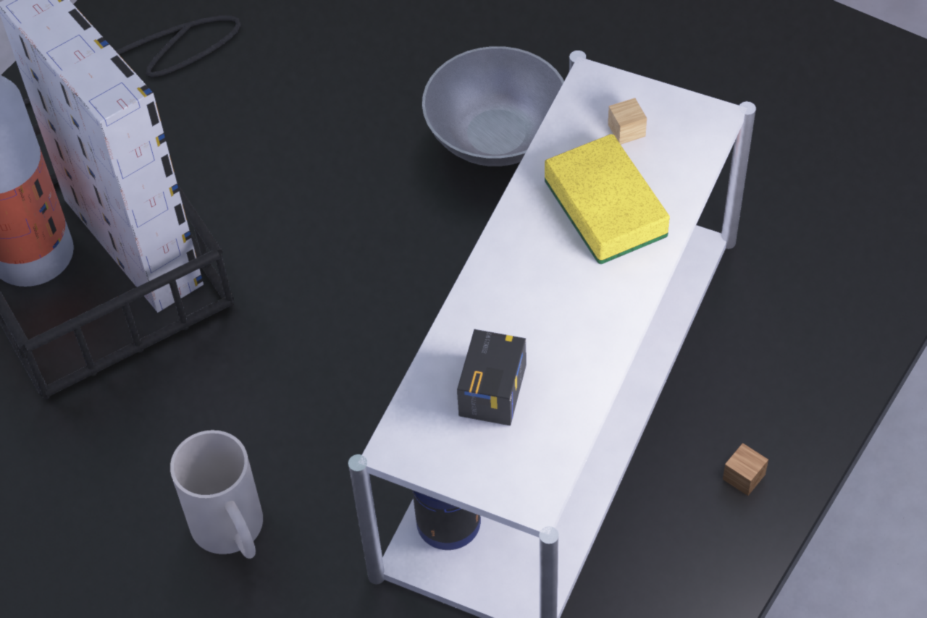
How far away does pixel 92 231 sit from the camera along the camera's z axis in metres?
1.932

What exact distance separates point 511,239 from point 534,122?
376 millimetres

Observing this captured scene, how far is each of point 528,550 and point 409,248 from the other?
1.240ft

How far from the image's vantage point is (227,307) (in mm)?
1874

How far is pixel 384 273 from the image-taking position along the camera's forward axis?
6.227 ft

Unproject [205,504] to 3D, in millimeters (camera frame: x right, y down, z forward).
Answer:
(-231, 175, 1639)

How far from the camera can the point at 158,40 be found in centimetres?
209.5

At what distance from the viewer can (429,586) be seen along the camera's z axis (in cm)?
168.2

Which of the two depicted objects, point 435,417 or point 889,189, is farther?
point 889,189

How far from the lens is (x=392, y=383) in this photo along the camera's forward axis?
5.976 ft

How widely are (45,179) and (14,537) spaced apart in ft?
1.168

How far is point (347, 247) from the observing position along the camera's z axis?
191.8 centimetres

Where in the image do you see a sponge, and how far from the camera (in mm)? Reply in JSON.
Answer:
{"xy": [606, 199], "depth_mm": 1635}

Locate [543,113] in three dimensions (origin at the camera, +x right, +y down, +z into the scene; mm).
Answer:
(87, -213, 1992)

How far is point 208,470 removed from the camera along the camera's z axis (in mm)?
1720

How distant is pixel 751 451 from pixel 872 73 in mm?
529

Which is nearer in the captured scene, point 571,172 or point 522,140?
point 571,172

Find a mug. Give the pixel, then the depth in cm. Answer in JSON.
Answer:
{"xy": [213, 474], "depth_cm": 172.8}

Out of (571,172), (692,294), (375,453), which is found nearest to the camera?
(375,453)
